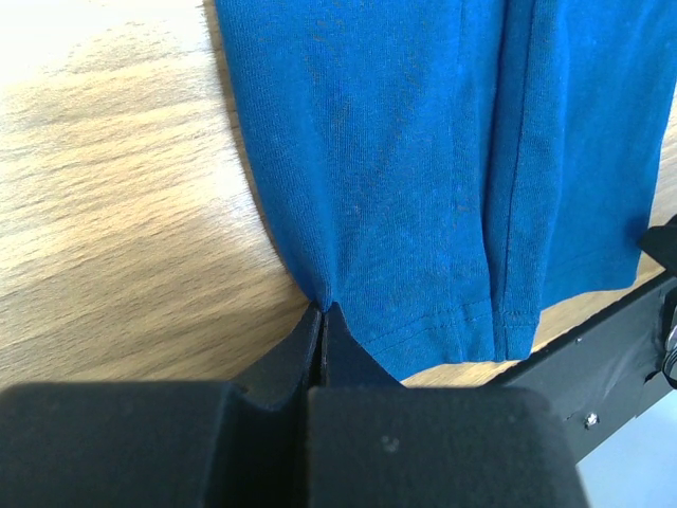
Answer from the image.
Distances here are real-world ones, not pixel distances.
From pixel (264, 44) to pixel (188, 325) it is 8.5 centimetres.
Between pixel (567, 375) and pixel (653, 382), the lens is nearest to pixel (567, 375).
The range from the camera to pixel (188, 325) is 13.0 centimetres.
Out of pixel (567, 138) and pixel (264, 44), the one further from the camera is pixel (567, 138).
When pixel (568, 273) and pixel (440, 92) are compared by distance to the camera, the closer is pixel (440, 92).
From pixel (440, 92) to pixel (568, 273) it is 12.8 centimetres.
